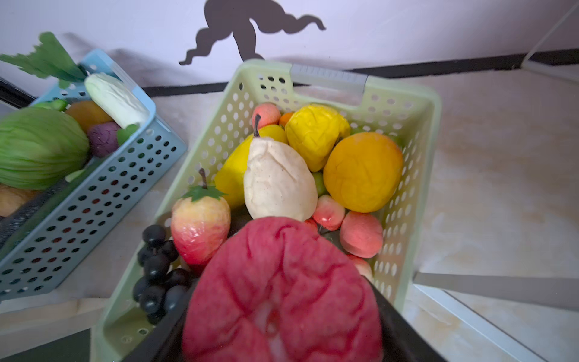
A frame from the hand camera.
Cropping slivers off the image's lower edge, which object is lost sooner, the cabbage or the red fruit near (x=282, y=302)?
the red fruit
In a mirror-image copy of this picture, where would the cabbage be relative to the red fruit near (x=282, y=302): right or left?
right
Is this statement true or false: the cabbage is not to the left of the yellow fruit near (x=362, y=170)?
false
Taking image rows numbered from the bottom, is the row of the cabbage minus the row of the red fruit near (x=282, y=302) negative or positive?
positive
